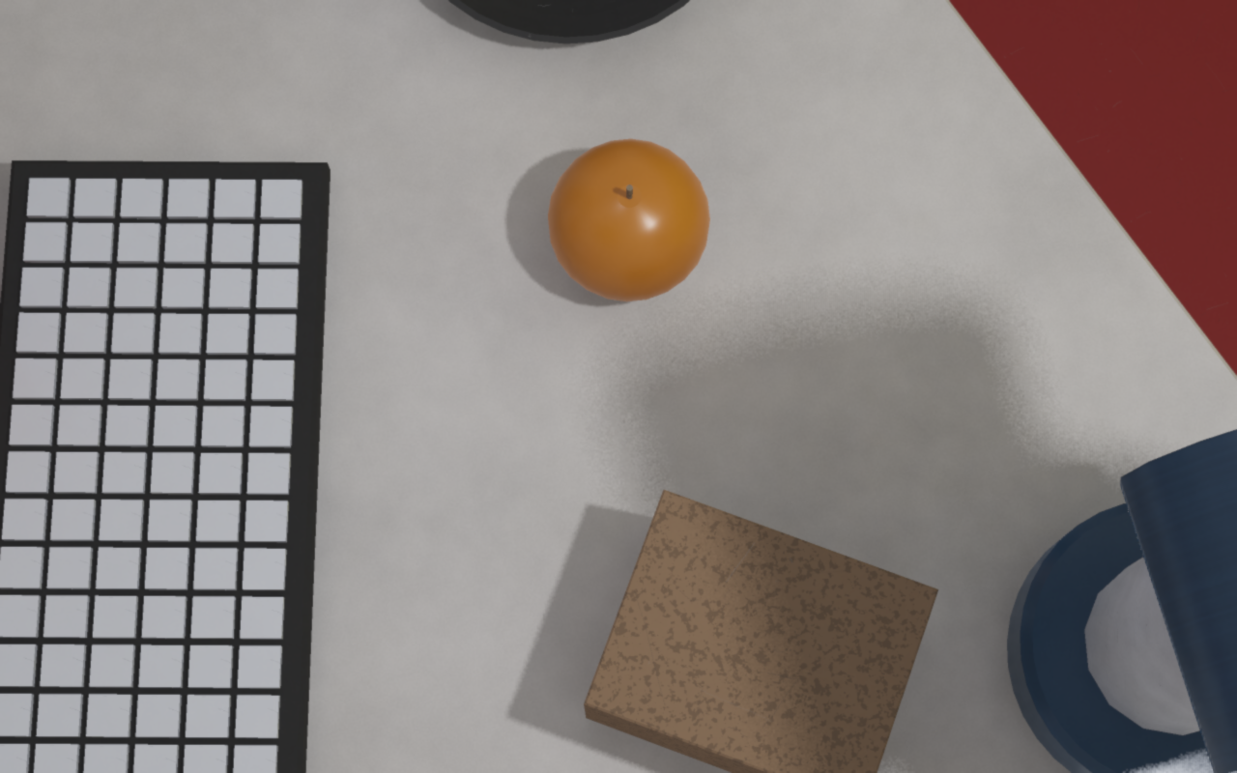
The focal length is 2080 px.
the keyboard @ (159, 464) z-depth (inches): 32
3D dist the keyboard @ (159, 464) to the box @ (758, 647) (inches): 10
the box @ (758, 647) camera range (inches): 30
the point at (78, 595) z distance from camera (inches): 32
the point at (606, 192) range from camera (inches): 32
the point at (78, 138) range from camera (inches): 34
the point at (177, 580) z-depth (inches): 32
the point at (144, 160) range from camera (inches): 34
